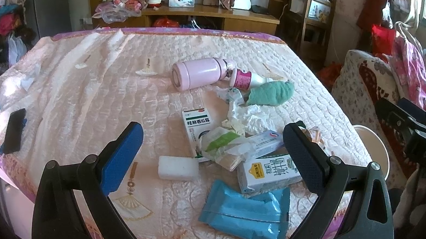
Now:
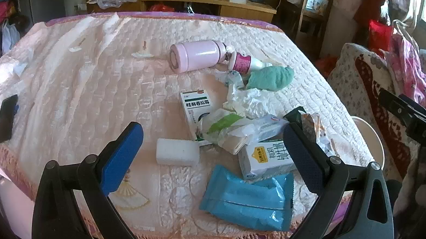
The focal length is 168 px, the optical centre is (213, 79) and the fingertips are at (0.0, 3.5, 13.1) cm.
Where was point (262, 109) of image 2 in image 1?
[262, 126]
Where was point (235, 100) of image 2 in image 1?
[235, 117]
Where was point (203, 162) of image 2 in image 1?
[203, 178]
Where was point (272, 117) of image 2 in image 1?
[271, 133]
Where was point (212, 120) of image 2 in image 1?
[211, 138]
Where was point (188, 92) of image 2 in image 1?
[189, 111]
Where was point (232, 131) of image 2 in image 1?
[229, 150]
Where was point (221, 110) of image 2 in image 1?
[219, 128]
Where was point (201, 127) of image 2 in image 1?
[201, 145]
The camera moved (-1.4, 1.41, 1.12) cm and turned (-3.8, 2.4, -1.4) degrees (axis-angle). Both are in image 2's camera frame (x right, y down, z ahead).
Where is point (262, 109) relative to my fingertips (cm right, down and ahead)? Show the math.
In image 1: (262, 126)
Lens distortion: small
With the camera's turn undone = (262, 126) rotated by (3.8, -2.4, 1.4) degrees = (253, 115)
Shift in x = 253 - 262 = -9 px, too small to triangulate
Depth ≈ 30.9 cm
Right of the camera ≈ 9.5 cm
Down from the camera ≈ 5.9 cm
From the fingertips = (right, down, depth) - fingertips = (9.5, 5.9, 30.9) - (0.0, 3.5, 13.1) = (9.5, 2.4, 17.8) cm
Would the fingertips close on that exact spot? no
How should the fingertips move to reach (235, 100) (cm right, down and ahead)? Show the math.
In image 1: (235, 117)
Lens distortion: small
With the camera's turn undone = (235, 117) rotated by (3.8, -2.4, 1.4) degrees = (227, 106)
Shift in x = 227 - 235 = -8 px, too small to triangulate
Depth ≈ 31.7 cm
Right of the camera ≈ 4.3 cm
Down from the camera ≈ 4.2 cm
From the fingertips = (right, down, depth) - fingertips = (4.3, 4.2, 31.7) - (0.0, 3.5, 13.1) = (4.3, 0.7, 18.6) cm
Would the fingertips close on that exact spot? no
